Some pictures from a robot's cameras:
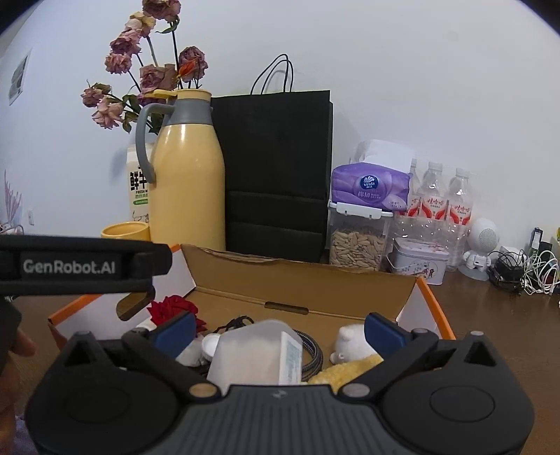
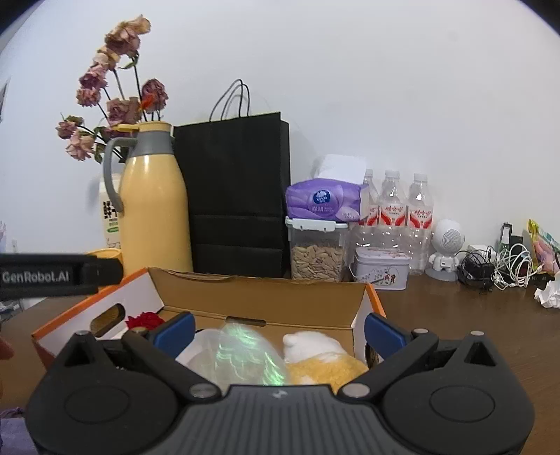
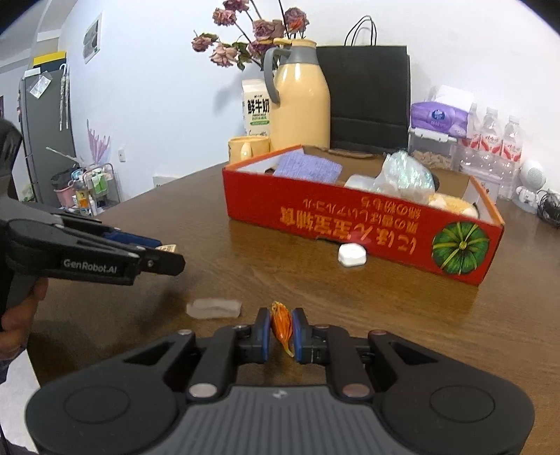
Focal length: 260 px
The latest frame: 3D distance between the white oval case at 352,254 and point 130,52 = 160 cm
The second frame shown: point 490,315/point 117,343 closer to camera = point 117,343
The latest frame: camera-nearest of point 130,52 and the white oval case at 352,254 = the white oval case at 352,254
